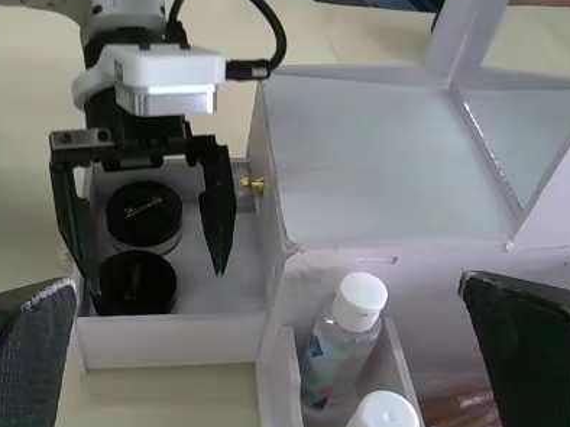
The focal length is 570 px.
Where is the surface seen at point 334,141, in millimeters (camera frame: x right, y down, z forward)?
(28, -42, 339)

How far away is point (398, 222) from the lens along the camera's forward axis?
0.29 meters

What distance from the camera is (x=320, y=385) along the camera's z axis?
0.999 ft

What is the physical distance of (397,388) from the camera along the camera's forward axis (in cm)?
29.1

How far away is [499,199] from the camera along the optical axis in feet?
1.06

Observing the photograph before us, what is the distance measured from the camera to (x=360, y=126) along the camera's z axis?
35.5cm

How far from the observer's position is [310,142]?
0.33 meters

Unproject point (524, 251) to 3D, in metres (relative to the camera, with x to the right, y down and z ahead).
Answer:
(0.119, 0.019, 0.298)

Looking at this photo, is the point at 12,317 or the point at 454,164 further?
the point at 454,164

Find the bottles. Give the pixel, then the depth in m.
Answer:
(336, 353), 0.285 m

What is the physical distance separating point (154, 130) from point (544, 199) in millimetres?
191

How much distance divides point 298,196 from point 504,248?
10.4 cm

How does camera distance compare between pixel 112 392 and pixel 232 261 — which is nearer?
pixel 112 392

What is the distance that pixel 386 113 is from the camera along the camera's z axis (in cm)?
37.1

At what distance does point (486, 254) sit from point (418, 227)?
36mm

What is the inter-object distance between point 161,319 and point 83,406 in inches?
2.82

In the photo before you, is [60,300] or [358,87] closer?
[60,300]

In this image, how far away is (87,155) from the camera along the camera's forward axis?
286 millimetres
